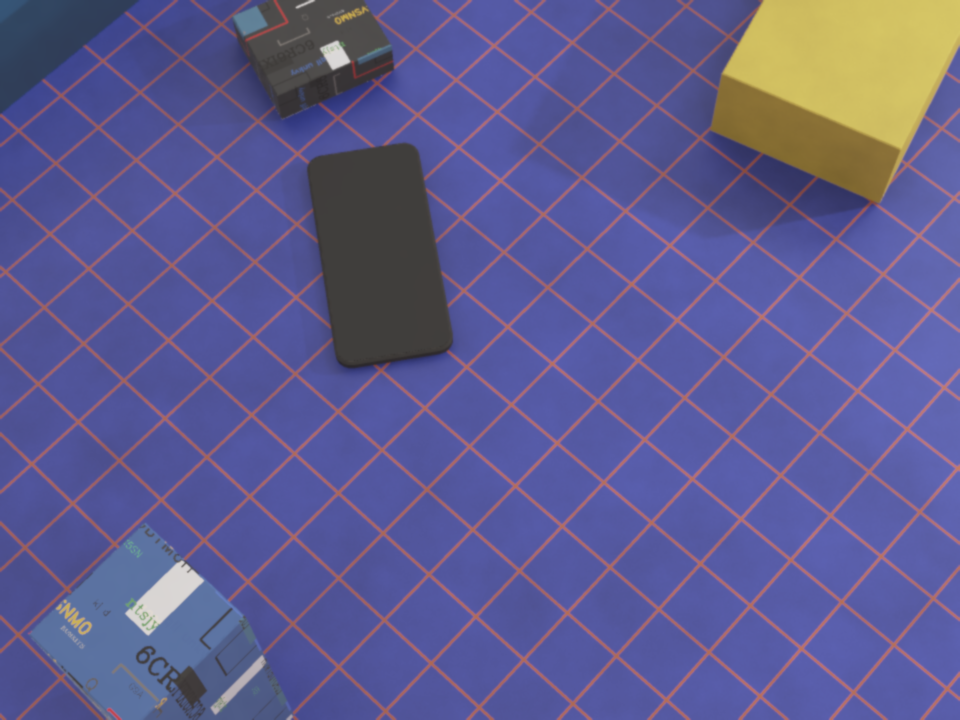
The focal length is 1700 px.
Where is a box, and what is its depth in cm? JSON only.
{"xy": [312, 49], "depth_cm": 111.1}
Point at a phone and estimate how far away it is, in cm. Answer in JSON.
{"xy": [379, 256], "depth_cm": 107.0}
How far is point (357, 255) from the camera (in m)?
1.070
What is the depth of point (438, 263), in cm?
106.8
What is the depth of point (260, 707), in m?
0.893
